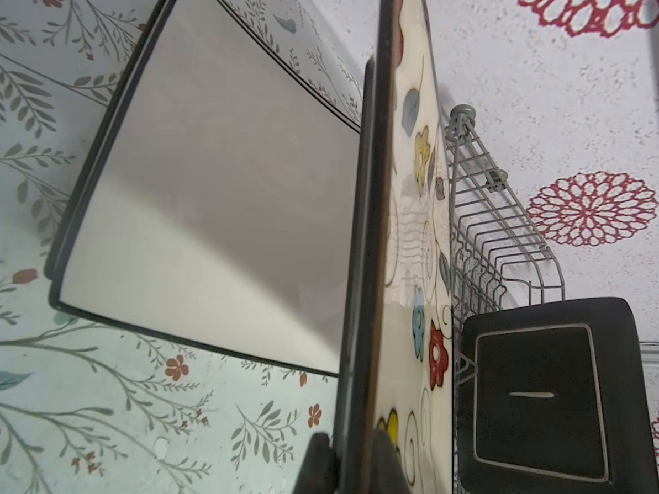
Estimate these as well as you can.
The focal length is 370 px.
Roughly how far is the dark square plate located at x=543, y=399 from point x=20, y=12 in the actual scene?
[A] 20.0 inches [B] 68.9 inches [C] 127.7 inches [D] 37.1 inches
A

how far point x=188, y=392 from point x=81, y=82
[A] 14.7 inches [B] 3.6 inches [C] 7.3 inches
C

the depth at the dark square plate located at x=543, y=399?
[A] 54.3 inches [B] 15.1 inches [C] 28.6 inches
B

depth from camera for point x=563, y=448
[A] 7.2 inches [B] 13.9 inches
B

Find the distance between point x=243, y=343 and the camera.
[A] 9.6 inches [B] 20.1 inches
A

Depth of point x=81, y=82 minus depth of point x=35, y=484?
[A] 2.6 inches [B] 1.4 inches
B

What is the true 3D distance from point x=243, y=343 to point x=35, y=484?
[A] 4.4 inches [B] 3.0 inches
A

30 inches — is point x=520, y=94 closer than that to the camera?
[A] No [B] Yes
B

